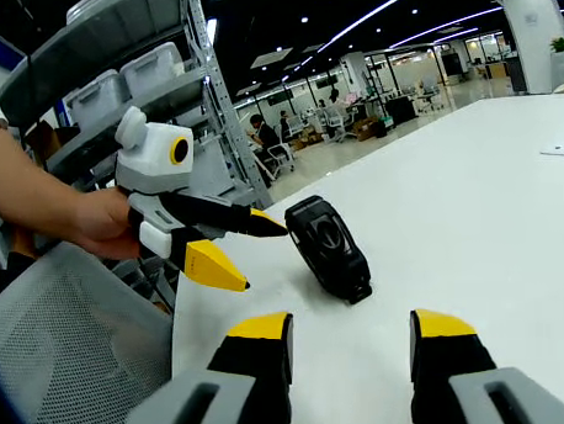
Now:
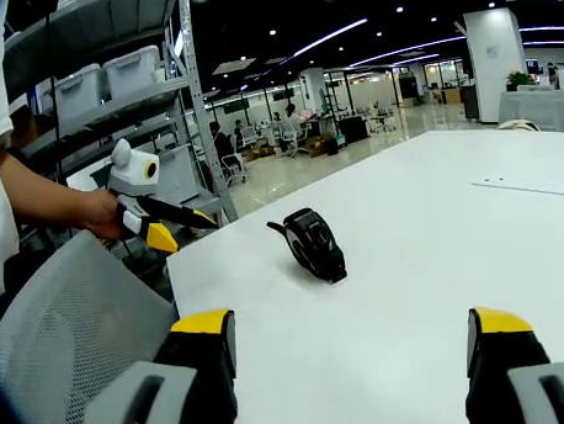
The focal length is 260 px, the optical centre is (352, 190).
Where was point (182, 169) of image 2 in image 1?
[215, 162]
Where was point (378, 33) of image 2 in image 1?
[414, 11]
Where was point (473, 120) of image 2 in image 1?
[521, 92]
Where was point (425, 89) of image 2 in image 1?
[469, 65]
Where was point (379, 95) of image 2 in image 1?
[424, 74]
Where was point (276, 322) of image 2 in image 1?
hidden
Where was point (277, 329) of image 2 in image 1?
hidden
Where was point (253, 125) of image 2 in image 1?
[298, 114]
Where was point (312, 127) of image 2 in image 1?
[358, 111]
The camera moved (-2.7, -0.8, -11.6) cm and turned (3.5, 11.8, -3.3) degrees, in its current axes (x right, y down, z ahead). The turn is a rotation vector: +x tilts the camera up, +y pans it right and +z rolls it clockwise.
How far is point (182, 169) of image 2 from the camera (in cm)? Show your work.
Same point in image 1: (215, 162)
Lens distortion: too large to triangulate
Depth by eye ≈ 104.9 cm
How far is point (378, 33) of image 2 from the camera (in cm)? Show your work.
Same point in image 1: (414, 11)
Lens distortion: too large to triangulate
Depth by eye ≈ 524.8 cm
